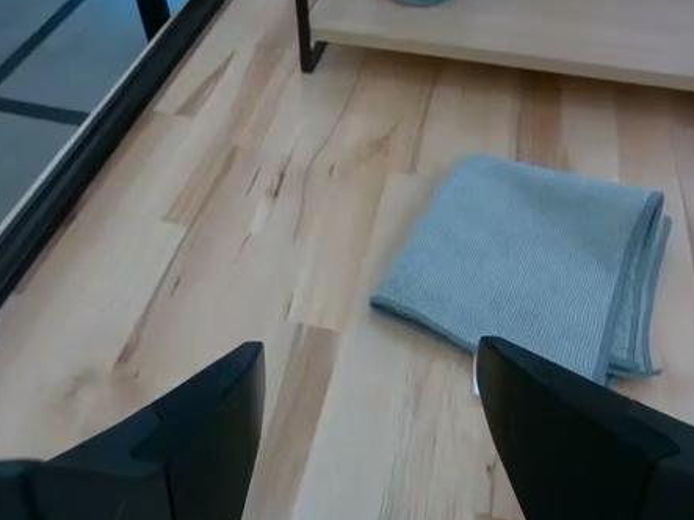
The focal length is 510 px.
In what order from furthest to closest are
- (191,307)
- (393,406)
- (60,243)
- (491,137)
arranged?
(491,137), (60,243), (191,307), (393,406)

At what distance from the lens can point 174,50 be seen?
0.489 meters

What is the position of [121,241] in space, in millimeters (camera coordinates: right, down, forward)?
(-165, -13, 362)

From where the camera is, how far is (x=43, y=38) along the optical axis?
2.034 metres

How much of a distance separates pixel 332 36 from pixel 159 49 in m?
0.171

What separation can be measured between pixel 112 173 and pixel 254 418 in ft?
1.208

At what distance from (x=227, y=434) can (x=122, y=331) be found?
10.75 inches

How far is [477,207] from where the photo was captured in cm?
36.1

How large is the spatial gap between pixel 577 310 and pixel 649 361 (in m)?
0.049

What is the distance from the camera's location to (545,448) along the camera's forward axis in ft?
0.264

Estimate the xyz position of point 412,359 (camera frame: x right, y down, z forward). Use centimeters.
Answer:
(4.0, 6.1, 31.2)

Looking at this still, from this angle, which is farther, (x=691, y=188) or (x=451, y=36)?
(x=451, y=36)

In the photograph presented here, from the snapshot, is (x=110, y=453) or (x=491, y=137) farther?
(x=491, y=137)

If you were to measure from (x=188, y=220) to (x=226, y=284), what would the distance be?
0.068 metres

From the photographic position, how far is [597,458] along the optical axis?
0.223 ft

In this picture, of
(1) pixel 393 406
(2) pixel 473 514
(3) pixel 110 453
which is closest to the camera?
(3) pixel 110 453

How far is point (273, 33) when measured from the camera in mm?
522

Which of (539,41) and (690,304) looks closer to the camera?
(690,304)

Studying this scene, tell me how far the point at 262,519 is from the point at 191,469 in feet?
0.731

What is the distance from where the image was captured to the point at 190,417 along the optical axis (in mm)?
69

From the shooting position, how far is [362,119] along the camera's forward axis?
44.4 centimetres

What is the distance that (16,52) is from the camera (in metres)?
1.973

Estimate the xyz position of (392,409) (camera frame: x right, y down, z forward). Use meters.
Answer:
(0.026, 0.087, 0.293)
